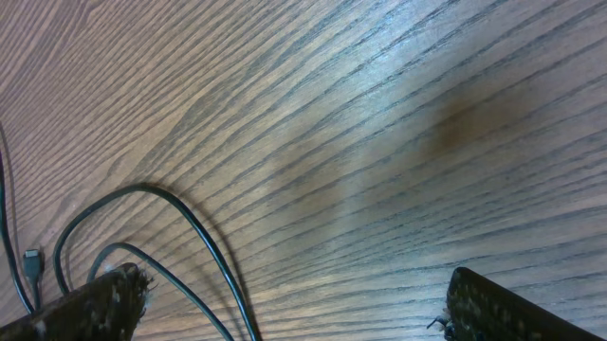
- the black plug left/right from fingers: Left by 24.4 centimetres
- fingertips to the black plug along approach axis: 14.4 centimetres
